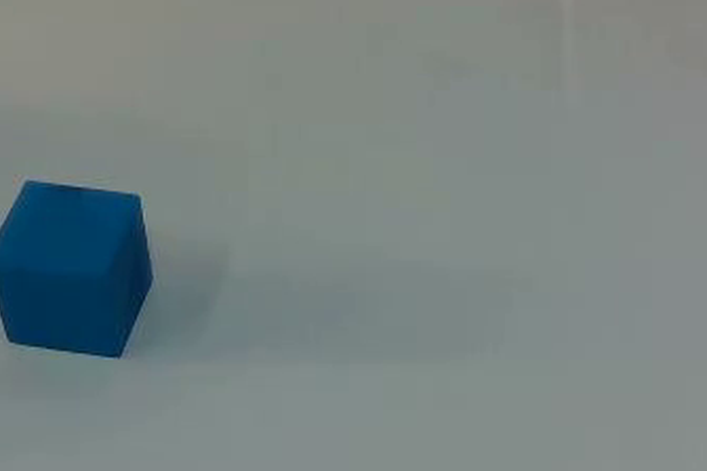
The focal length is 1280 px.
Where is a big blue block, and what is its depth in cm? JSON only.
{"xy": [68, 257], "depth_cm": 50.1}
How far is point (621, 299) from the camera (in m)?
0.544
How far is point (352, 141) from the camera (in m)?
0.620
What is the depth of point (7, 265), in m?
0.502
